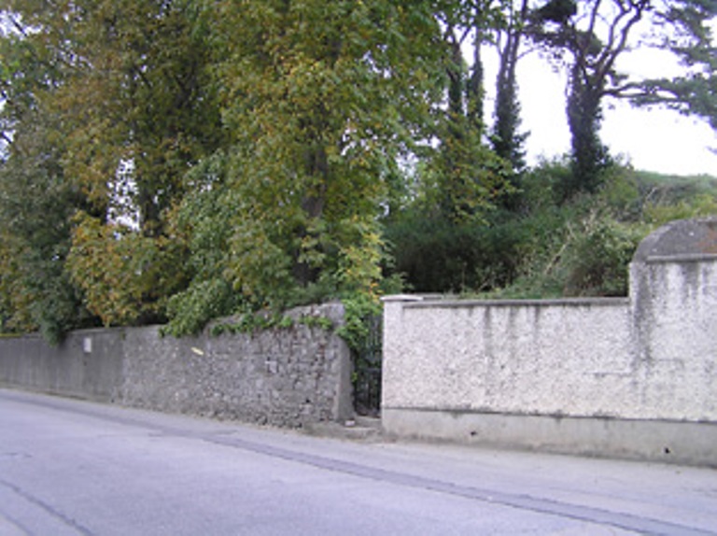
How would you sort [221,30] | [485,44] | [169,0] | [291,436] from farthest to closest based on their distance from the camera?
[485,44] → [169,0] → [221,30] → [291,436]

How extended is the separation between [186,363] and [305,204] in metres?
4.93

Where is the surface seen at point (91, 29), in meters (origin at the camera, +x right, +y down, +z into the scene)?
(-6.89, -6.15, 19.86)

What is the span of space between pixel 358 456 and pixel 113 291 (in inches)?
411

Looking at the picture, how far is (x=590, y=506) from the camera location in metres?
7.56

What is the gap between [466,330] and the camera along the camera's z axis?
461 inches

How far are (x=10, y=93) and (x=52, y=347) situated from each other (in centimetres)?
871

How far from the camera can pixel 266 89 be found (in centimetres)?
1451

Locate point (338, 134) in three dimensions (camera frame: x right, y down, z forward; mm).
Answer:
(-380, -2536, 14586)

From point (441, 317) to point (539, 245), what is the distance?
20.8ft

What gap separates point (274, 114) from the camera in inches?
573

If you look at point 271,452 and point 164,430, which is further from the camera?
point 164,430

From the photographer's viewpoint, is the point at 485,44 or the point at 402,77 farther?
the point at 485,44

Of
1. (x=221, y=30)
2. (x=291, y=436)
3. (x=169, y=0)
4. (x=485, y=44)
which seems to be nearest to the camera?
(x=291, y=436)

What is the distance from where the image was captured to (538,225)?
64.4 ft

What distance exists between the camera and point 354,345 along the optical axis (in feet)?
43.5

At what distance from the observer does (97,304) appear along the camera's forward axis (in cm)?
2014

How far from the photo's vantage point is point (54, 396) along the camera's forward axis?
25.0m

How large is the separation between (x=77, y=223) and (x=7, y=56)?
575 centimetres

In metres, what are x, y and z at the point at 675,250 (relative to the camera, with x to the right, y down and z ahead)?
(4.32, -0.24, 10.49)

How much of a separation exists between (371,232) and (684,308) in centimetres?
634

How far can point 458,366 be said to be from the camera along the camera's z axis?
11.7 metres

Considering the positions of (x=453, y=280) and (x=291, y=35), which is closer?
(x=291, y=35)
